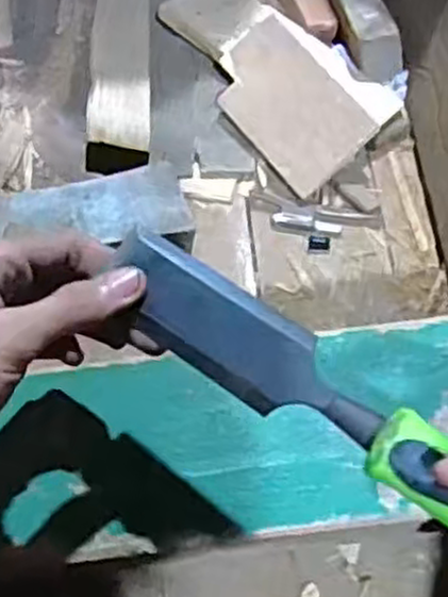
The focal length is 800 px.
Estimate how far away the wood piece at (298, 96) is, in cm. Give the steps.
Edges: (231, 49), (342, 167)
Physical size ≈ 13.5 cm
Size in pixels = sqrt((342 - 231)^2 + (167 - 49)^2) = 162 px
Distance = focal length * physical size / size in pixels = 800 * 13.5 / 162 = 66.7 cm
